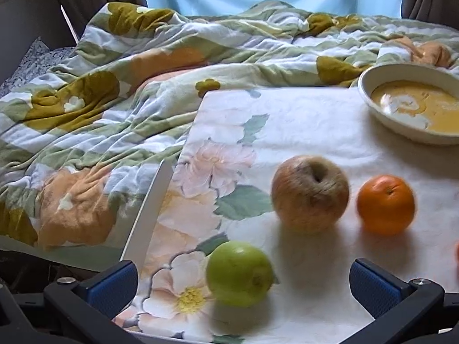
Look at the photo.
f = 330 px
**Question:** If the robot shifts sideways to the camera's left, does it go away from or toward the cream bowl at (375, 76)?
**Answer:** away from

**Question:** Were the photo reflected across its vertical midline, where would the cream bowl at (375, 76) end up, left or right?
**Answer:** left

